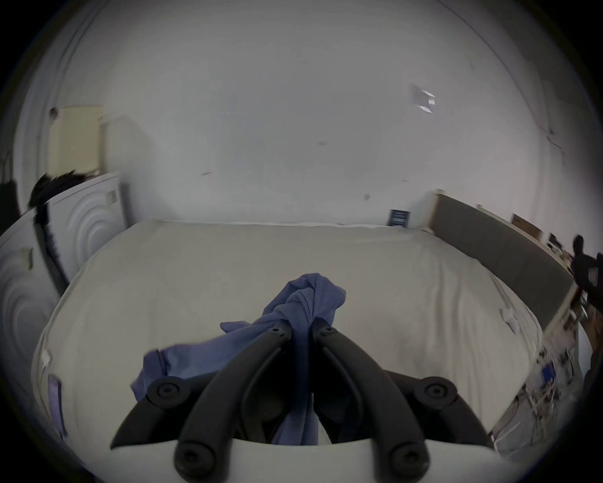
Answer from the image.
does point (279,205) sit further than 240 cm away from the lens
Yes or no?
no
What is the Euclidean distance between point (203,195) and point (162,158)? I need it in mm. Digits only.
374
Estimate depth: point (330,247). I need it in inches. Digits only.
31.6
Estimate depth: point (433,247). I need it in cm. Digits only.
91.6
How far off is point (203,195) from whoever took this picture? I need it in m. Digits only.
0.926
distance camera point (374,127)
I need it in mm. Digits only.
871
